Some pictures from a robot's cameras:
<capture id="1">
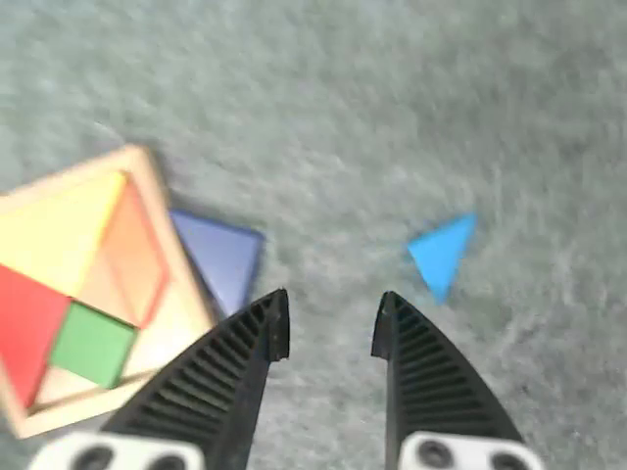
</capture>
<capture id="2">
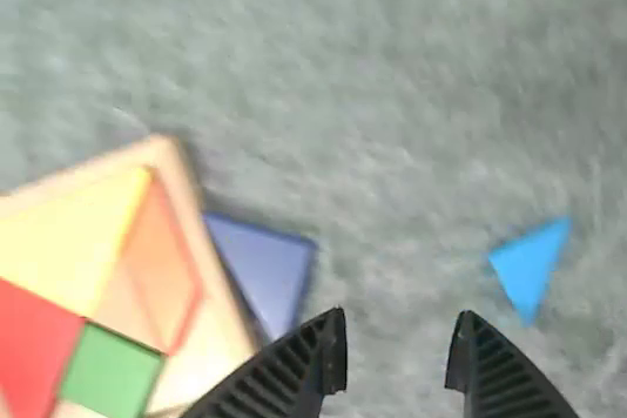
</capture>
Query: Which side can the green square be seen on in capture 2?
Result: Left.
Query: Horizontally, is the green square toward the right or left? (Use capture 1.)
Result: Left.
